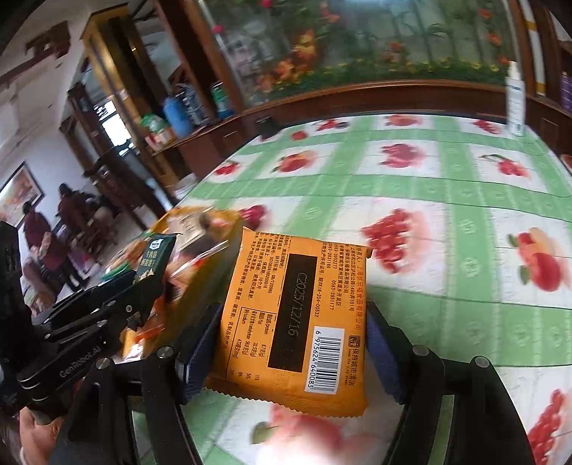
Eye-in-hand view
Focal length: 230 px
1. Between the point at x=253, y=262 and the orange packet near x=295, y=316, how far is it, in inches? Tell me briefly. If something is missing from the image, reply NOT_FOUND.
Roughly 1.4 inches in a straight line.
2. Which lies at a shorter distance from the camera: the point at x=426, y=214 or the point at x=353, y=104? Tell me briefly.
The point at x=426, y=214 is closer to the camera.
